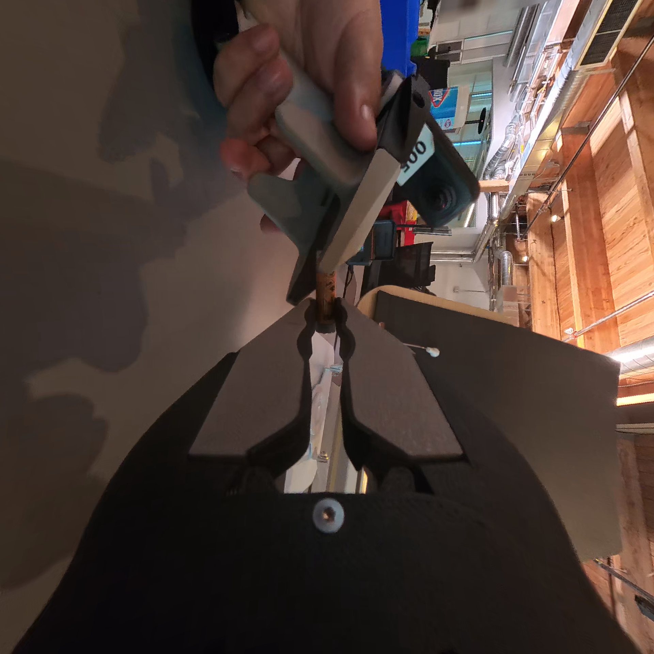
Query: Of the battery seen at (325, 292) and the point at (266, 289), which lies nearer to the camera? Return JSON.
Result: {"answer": "battery seen at (325, 292)"}
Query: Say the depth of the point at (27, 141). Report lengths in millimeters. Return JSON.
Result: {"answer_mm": 91}
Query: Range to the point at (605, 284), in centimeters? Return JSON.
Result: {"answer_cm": 370.1}
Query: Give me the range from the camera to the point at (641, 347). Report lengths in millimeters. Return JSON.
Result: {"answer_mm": 2151}
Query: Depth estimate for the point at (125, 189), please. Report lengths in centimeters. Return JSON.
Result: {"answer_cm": 12.3}
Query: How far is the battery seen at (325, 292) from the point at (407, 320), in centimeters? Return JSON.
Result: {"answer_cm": 20.9}
